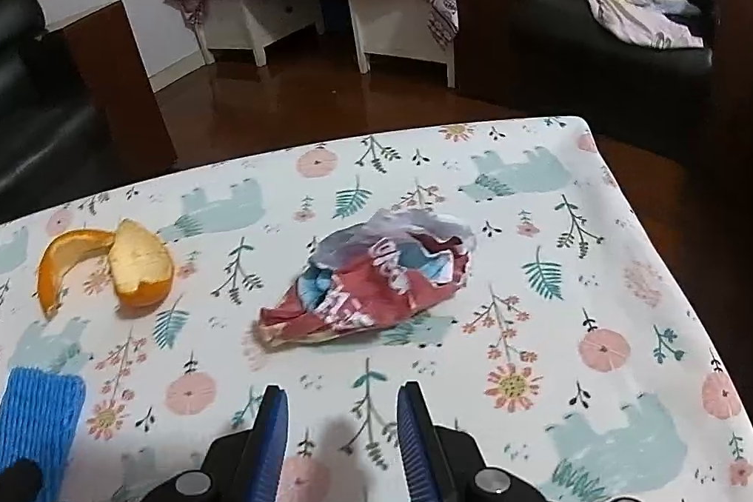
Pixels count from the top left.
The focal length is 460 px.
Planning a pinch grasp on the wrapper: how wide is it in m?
0.045 metres

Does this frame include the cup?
nope

